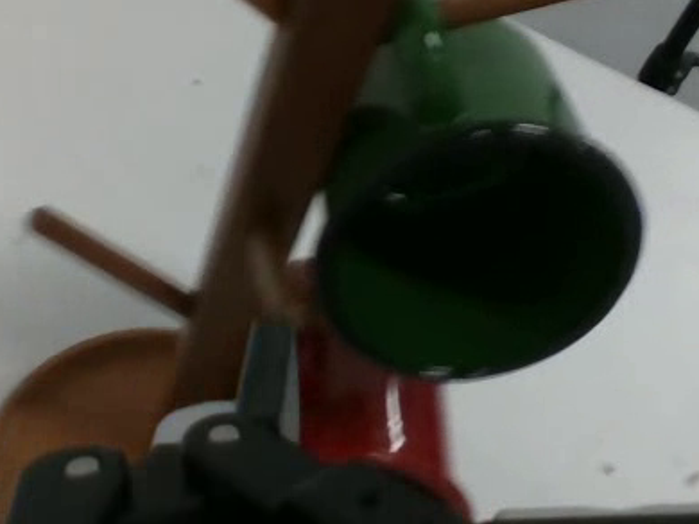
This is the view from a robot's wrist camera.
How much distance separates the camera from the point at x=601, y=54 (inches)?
Approximately 48 inches.
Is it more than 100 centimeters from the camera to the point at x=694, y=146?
No.
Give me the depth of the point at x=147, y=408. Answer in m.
Approximately 0.44 meters.
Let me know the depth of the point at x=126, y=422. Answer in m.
Approximately 0.43 meters.
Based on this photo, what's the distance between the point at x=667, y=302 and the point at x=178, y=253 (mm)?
Approximately 257 millimeters.
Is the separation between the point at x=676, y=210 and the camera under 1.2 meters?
Yes.
